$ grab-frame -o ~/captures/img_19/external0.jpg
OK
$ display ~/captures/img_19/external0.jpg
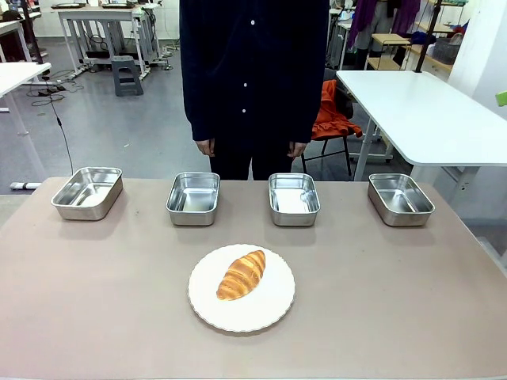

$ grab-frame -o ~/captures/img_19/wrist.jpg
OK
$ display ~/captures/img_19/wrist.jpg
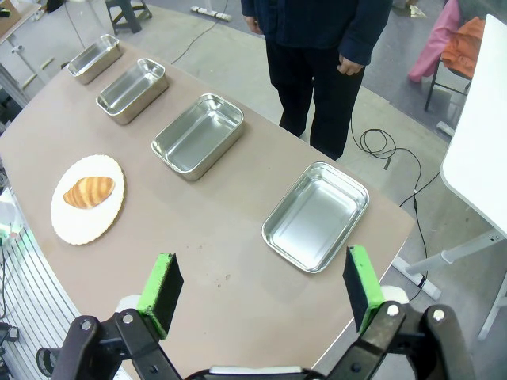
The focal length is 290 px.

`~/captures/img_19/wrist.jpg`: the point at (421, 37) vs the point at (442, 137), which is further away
the point at (421, 37)
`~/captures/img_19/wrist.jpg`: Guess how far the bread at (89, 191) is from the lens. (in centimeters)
approximately 56.4 cm
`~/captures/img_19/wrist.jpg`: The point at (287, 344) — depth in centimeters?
approximately 44.4 cm
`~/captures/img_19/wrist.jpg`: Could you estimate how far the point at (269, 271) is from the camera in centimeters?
approximately 49.9 cm
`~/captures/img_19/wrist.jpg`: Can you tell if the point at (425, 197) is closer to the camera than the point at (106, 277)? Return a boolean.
false
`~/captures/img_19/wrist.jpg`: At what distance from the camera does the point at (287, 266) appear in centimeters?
approximately 50.0 cm
